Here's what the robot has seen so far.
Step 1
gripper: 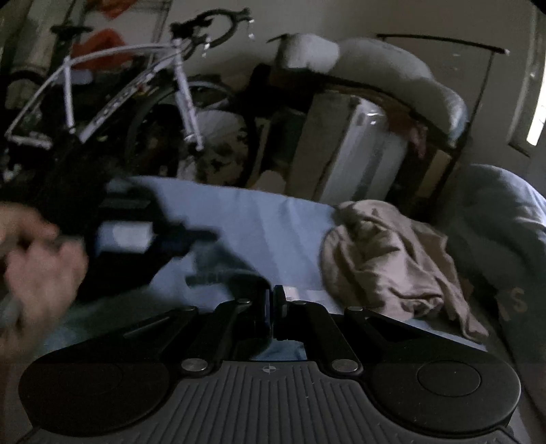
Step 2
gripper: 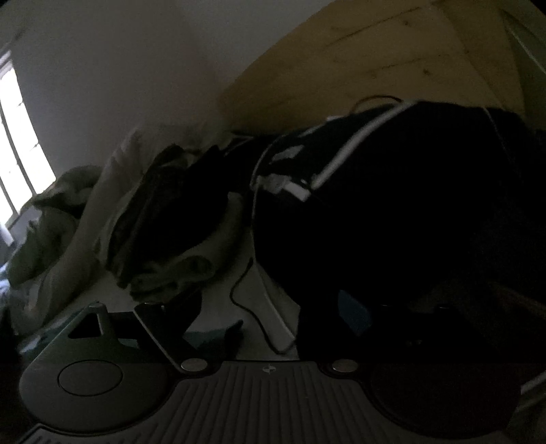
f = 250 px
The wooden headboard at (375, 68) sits 0.431 m from the camera.
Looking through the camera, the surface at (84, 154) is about 1.143 m away.
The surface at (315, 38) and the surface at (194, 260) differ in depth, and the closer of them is the surface at (194, 260).
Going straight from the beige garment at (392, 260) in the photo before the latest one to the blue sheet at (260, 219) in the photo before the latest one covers 0.233 m.
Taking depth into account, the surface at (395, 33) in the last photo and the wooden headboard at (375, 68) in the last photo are 0.099 m apart.
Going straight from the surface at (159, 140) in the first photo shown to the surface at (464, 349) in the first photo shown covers 1.262 m.
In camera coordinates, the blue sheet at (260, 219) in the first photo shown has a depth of 0.455 m.
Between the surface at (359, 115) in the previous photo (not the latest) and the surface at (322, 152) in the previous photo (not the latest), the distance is 0.200 m.
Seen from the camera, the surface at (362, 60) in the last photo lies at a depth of 0.441 m.
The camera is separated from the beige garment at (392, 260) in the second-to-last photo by 0.358 m.
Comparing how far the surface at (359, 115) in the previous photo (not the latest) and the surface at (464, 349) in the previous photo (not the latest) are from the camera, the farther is the surface at (359, 115) in the previous photo (not the latest).
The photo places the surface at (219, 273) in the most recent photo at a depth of 0.448 m.
